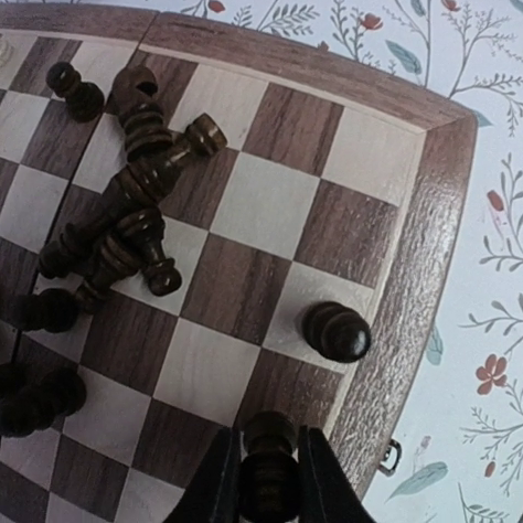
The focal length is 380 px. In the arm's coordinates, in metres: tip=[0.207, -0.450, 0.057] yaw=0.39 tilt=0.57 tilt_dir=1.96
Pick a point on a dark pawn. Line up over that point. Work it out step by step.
Dark pawn: at (338, 331)
Going straight down, the gripper lands at: (269, 420)
Offset right in the image ≈ 0.016 m
Offset up in the image ≈ 0.032 m
Image right, in the arm's axes = (cos(yaw), sin(yaw)) = (cos(0.39), sin(0.39)) = (0.925, 0.380)
Image up, in the arm's axes = (-sin(yaw), cos(yaw)) = (-0.380, 0.925)
Move = offset right · image right + offset up · image up = 0.016 · (0.925, 0.380) + 0.032 · (-0.380, 0.925) = (0.003, 0.036) m
New position = tip + move = (0.207, -0.450) + (0.003, 0.036) = (0.210, -0.414) m
Length of the move = √(0.003² + 0.036²) = 0.036 m
Lined up before the move (within 0.02 m)? 0.036 ≥ 0.02, so no
